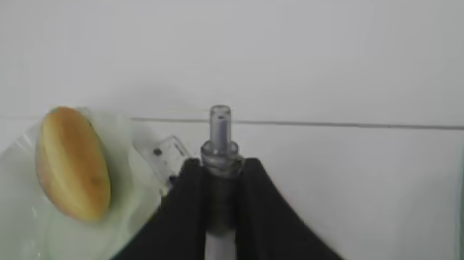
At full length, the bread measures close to 116 millimetres.
